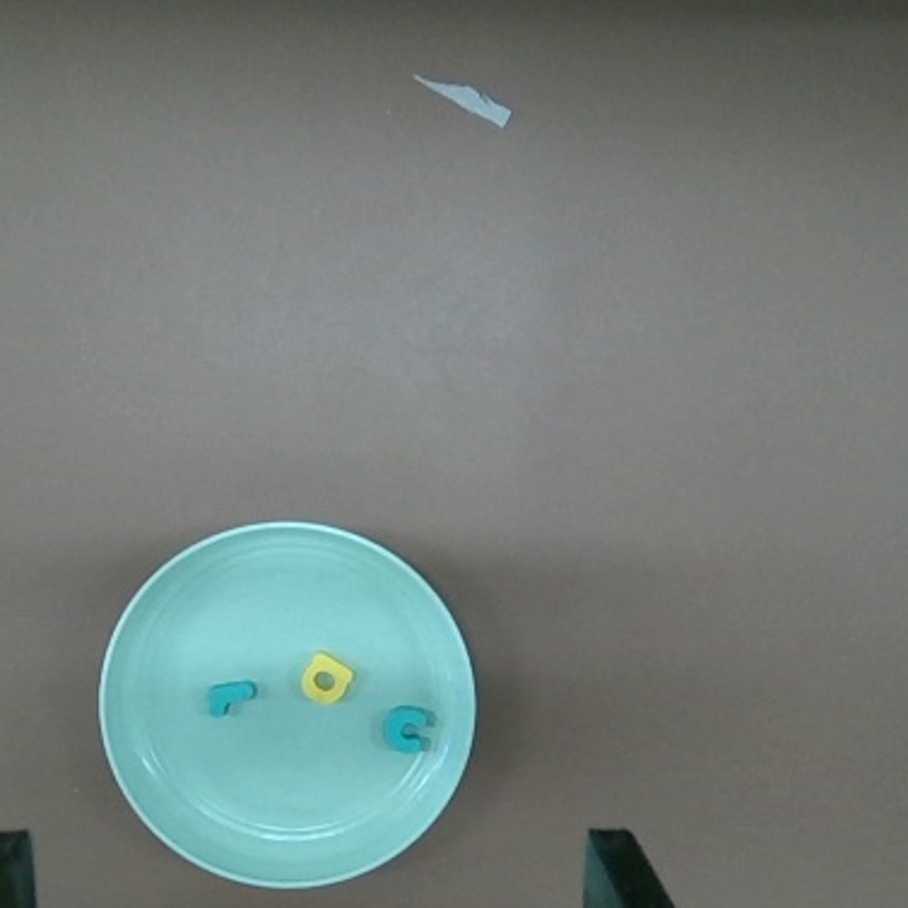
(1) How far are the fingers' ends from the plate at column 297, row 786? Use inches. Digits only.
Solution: 14.4
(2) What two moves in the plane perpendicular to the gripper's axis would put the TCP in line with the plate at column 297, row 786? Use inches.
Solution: 1.2 to the left, 5.0 down
